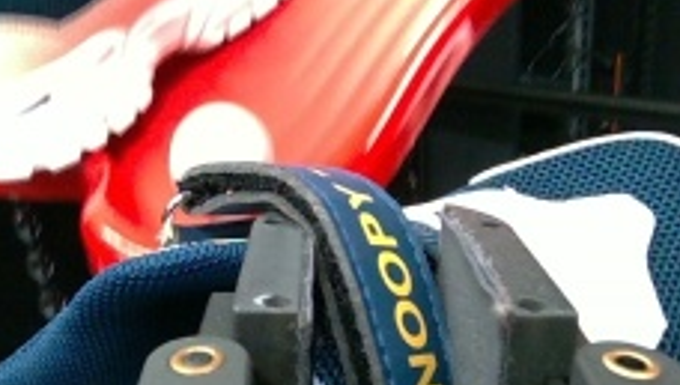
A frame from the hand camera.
viewer distance to point (413, 276) ... 110 millimetres.
the navy strap seen at (398, 299) observed depth ... 100 millimetres.
point (79, 85) vs point (490, 383) nearer ... Point (490, 383).
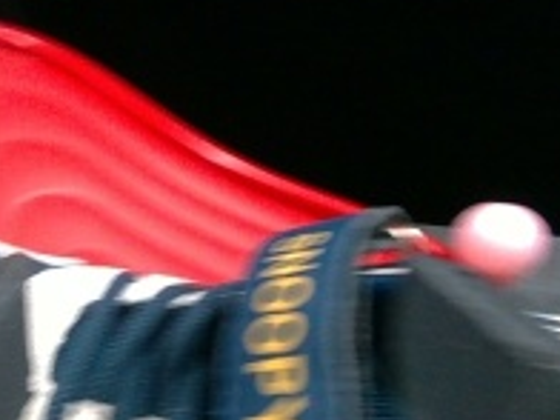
viewer distance to point (104, 244) ... 240 millimetres.
point (524, 267) observed depth ... 270 millimetres.
point (118, 12) vs point (224, 152) nearer ... Point (224, 152).
